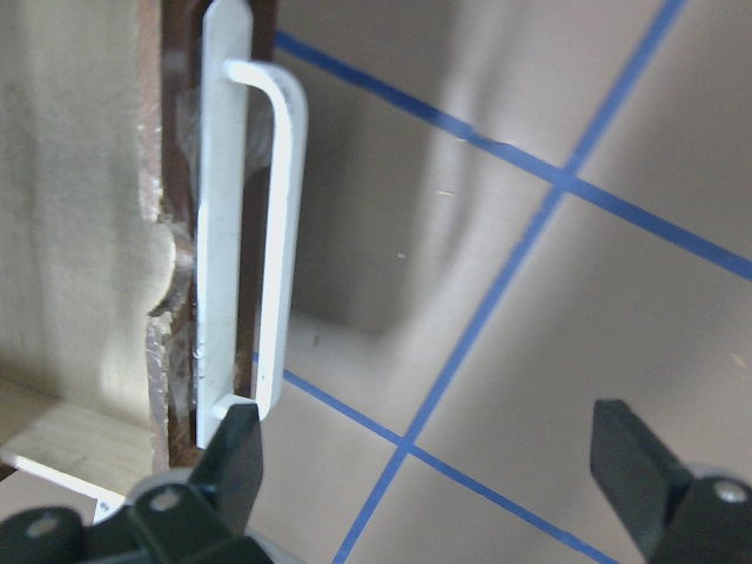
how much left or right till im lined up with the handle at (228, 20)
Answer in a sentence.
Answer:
The lateral offset of the handle at (228, 20) from the gripper fingertips is 7.0 centimetres to the left.
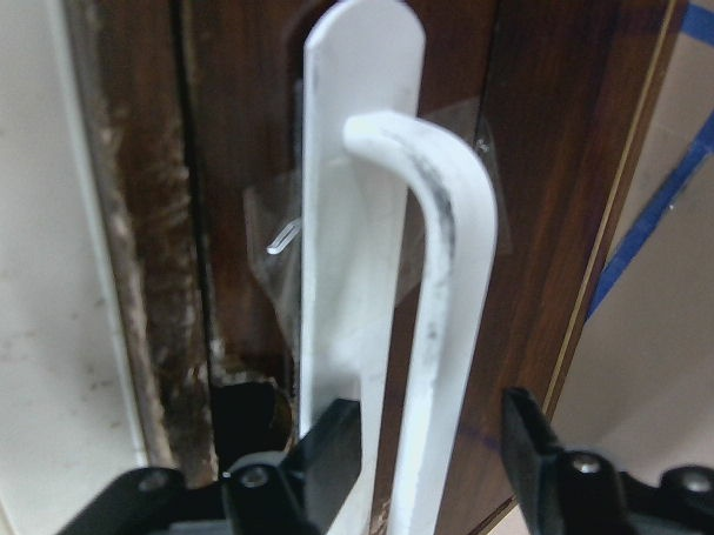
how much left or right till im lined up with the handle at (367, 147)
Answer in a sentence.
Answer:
The lateral offset of the handle at (367, 147) from the gripper fingertips is 1.4 centimetres to the left.
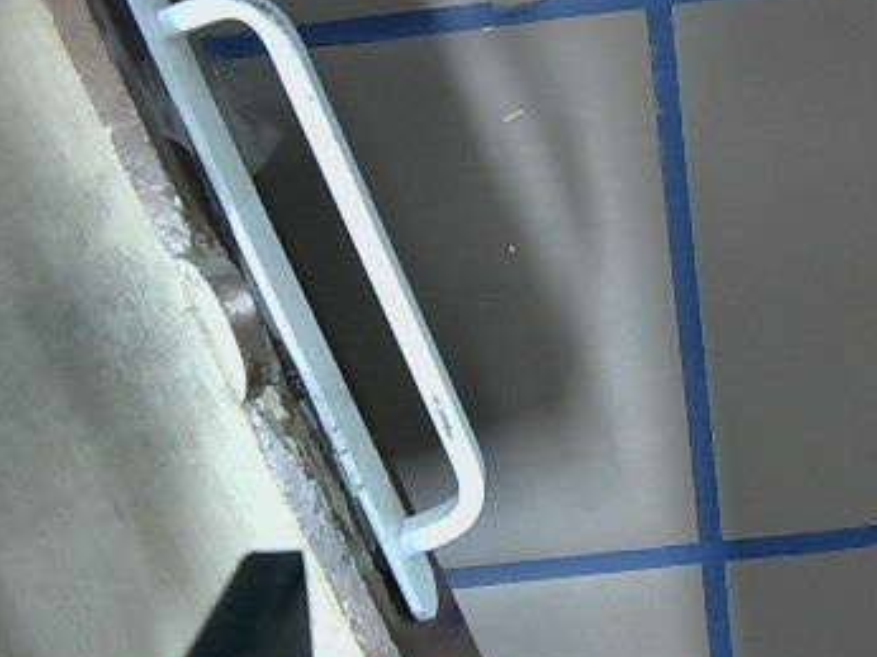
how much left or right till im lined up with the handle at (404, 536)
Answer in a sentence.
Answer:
The lateral offset of the handle at (404, 536) from the gripper fingertips is 6.5 centimetres to the left.
